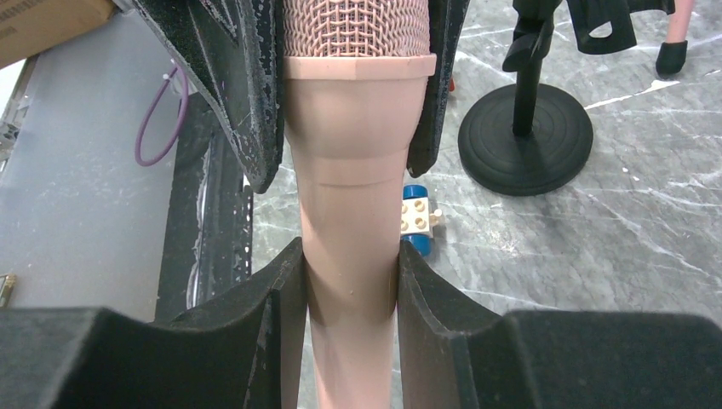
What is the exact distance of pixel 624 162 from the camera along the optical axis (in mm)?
309

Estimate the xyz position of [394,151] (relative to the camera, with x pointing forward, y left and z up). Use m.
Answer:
(0.103, -0.007, 0.014)

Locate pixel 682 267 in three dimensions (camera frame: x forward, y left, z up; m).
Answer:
(0.267, -0.230, -0.047)

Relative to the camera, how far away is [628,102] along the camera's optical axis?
32.8cm

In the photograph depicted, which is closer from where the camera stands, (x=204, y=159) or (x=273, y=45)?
(x=273, y=45)

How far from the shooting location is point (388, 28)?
0.087 m

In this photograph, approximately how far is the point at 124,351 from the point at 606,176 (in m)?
0.355

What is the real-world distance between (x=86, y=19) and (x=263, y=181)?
0.892 metres

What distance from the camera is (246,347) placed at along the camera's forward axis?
66mm

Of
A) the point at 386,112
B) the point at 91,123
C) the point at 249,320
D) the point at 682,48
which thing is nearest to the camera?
the point at 249,320

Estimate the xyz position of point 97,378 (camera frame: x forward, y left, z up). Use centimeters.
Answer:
(3.5, 2.6, -1.7)

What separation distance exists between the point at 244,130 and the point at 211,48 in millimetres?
27

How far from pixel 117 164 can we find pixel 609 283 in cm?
61.5

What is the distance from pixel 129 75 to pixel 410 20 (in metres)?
0.697

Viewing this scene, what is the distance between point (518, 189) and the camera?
31.9 centimetres

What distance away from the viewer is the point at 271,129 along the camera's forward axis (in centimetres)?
8.9

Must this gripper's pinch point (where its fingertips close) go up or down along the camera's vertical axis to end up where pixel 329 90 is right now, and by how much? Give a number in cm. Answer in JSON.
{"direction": "up", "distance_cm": 4.5}

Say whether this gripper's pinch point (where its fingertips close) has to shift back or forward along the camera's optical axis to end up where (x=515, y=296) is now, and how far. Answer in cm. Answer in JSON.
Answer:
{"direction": "forward", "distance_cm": 14.6}

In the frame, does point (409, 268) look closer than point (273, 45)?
No

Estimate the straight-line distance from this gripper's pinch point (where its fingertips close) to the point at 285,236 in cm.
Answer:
25.6

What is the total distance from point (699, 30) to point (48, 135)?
2.982 feet

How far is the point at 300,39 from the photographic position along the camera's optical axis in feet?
0.286

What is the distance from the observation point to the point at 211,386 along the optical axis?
0.184ft

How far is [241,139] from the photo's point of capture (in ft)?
0.311

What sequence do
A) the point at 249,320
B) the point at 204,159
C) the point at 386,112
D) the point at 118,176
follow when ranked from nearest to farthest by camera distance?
1. the point at 249,320
2. the point at 386,112
3. the point at 204,159
4. the point at 118,176

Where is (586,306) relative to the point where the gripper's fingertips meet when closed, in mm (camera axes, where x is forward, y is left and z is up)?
(128, -171, -59)

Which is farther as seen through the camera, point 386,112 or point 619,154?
point 619,154
